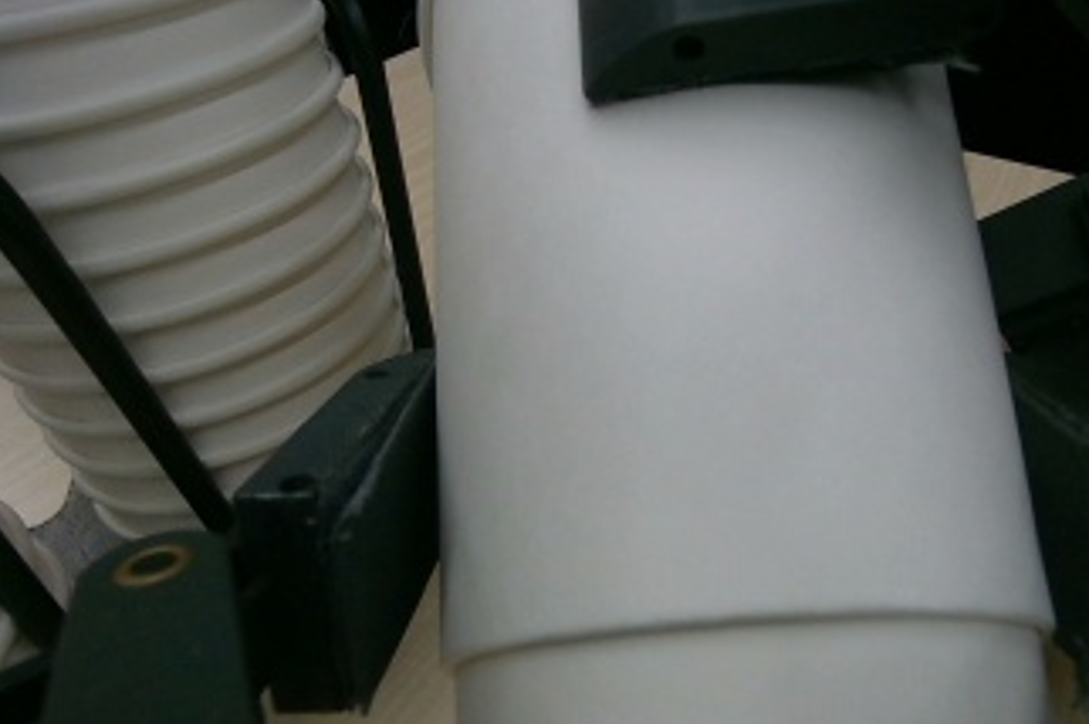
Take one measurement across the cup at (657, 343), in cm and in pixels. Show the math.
Physical size ≈ 5.8 cm
Opposite edges: (441, 351), (995, 332)
Apparent size = √((995 − 441)² + (351 − 332)²) = 554 px
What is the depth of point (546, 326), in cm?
6.8
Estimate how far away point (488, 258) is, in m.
0.075
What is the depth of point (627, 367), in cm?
6.4
